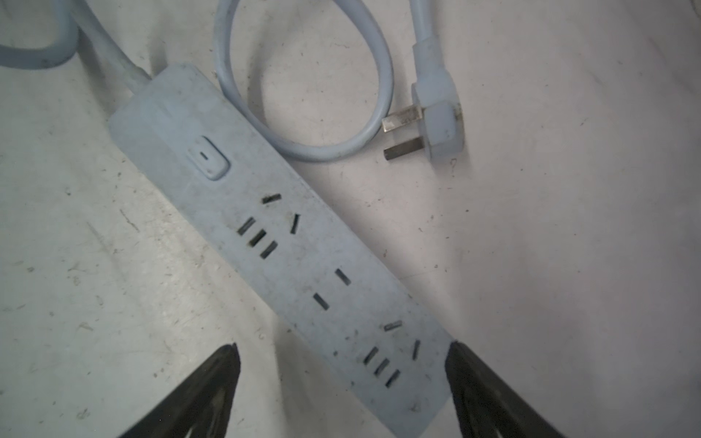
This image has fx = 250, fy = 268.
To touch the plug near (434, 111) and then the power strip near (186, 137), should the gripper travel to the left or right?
Left
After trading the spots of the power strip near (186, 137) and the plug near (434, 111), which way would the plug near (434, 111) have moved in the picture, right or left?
Left
